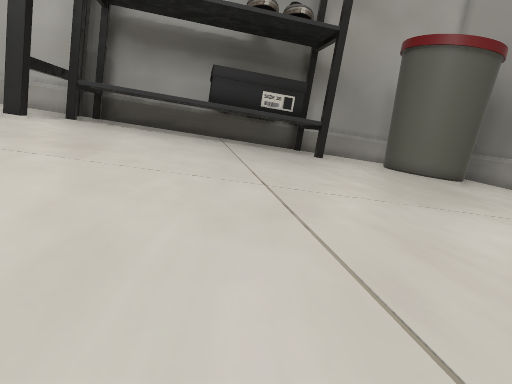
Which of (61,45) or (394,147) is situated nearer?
(394,147)

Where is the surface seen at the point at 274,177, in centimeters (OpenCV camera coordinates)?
(2.7, -2.1, 52.8)

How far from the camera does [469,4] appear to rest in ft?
5.077

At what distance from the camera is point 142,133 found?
39.24 inches

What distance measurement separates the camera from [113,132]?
86.5 centimetres

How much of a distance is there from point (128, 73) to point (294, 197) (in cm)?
123.3

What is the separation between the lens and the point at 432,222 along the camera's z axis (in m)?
0.377

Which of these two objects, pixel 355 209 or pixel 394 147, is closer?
pixel 355 209

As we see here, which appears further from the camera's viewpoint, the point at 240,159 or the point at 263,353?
the point at 240,159

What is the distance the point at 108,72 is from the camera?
54.83 inches

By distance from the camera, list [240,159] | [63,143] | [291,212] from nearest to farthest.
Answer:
[291,212] < [63,143] < [240,159]

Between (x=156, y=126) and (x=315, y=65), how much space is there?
0.672m

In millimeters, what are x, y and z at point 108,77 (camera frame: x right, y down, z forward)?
(-561, -436, 1396)

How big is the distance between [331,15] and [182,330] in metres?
1.588

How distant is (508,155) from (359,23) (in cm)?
75.6

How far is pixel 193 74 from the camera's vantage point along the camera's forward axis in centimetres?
144.0

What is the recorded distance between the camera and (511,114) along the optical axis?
126.6 cm

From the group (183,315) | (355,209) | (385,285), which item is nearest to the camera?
(183,315)

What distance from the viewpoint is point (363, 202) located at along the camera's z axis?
0.433m

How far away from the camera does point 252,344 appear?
4.50 inches

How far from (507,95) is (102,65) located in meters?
1.451

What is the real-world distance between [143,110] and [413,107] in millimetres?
973

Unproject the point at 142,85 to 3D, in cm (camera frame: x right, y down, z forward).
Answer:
(-43.9, -41.2, 142.0)
